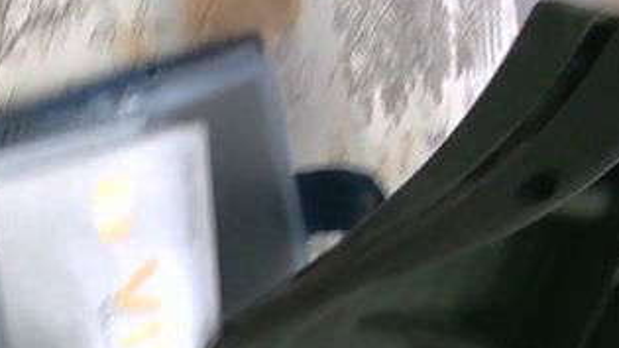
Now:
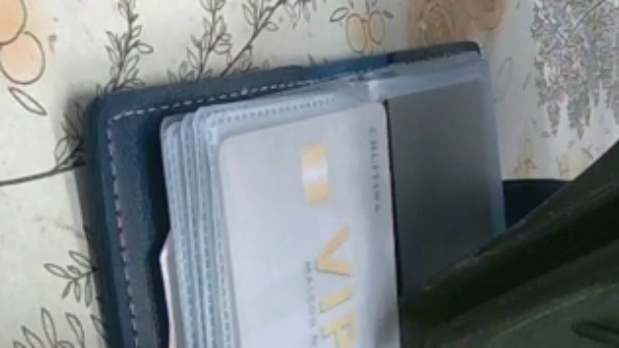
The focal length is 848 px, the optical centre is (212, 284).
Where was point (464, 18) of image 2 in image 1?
[254, 20]
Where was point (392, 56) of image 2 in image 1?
[167, 68]
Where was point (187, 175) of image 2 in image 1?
out of view
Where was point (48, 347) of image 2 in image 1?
out of view
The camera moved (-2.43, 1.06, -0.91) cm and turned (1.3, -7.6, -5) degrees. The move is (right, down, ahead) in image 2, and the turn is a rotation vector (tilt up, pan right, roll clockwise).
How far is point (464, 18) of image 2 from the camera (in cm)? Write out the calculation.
Match in image 1: (254, 20)
Lens distortion: small
With the camera's turn undone = (254, 20) rotated by (-1.3, 7.6, 5) degrees = (390, 46)
Disparity in x = 390 − 464 = -74 px
Pixels from centre = 390 − 212 = 178 px
Depth = (focal length × move right − pixels from centre × move ahead) / disparity = (848 × (-2.43) − 178 × (-0.91)) / (-74) = (-2060.64 − (-161.98)) / (-74) = -1898.66 / (-74) = 25.7 cm
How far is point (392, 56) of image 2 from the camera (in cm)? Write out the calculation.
Match in image 1: (167, 68)
Lens distortion: small
With the camera's turn undone = (167, 68) rotated by (-1.3, 7.6, 5) degrees = (298, 90)
Disparity in x = 298 − 392 = -94 px
Pixels from centre = 298 − 212 = 86 px
Depth = (focal length × move right − pixels from centre × move ahead) / disparity = (848 × (-2.43) − 86 × (-0.91)) / (-94) = (-2060.64 − (-78.26)) / (-94) = -1982.38 / (-94) = 21.1 cm
